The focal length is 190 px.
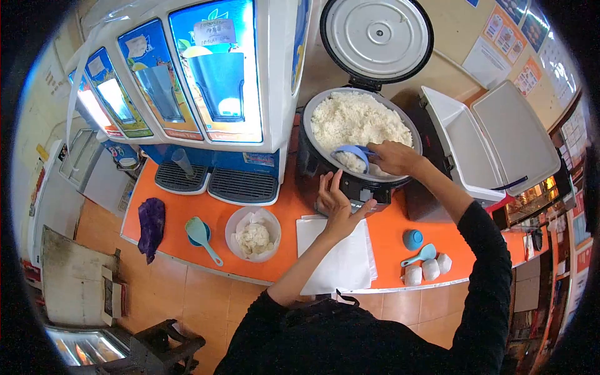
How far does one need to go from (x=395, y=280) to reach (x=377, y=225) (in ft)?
0.763

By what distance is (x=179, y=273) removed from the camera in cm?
124.0

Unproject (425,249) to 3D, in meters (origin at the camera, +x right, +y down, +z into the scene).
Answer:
(0.511, 0.260, 0.680)

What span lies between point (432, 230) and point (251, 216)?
129.5 centimetres

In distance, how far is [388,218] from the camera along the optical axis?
73.7 cm

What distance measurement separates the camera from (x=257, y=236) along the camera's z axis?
22.78 inches

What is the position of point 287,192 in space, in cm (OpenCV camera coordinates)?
(-7.0, 1.1, 70.7)

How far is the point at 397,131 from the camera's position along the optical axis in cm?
48.1

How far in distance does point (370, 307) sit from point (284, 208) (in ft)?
3.877

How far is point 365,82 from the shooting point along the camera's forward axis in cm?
57.6

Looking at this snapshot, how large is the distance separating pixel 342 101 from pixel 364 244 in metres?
0.506

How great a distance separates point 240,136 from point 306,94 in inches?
20.73

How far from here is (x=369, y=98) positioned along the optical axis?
1.801 ft

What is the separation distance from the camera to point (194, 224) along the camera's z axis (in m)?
0.584

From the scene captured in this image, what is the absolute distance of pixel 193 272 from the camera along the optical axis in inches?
46.59

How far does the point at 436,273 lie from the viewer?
59.1cm

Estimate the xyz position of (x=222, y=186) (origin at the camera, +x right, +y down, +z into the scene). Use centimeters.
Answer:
(-29.5, -0.9, 63.3)
